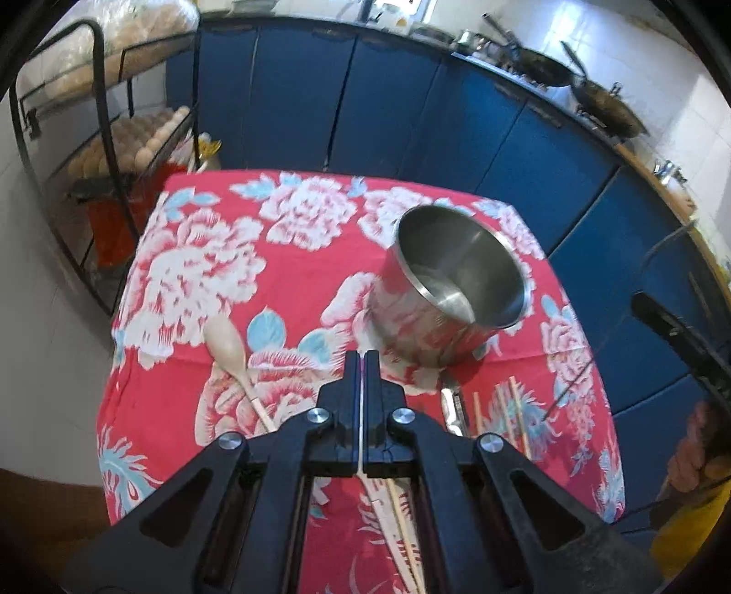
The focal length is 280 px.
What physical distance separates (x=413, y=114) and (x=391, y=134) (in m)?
0.143

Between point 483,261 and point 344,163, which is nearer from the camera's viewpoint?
point 483,261

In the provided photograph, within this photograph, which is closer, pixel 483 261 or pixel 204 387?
pixel 204 387

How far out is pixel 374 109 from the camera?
1046 millimetres

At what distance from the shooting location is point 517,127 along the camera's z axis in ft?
2.174

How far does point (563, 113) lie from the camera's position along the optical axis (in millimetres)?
491

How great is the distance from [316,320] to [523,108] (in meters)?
0.881

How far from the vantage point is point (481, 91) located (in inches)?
30.08

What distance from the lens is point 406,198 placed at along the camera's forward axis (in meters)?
0.371

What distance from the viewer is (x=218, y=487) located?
0.156ft

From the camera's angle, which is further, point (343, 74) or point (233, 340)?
point (343, 74)

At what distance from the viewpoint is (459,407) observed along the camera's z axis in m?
0.212

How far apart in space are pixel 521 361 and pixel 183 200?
1.396 ft

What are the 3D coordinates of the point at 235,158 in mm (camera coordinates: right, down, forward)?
(-571, -607, 1086)

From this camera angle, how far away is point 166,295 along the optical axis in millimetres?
206

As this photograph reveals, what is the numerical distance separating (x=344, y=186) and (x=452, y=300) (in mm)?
204

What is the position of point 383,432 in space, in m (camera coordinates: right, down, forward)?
(0.007, 0.042, 0.076)
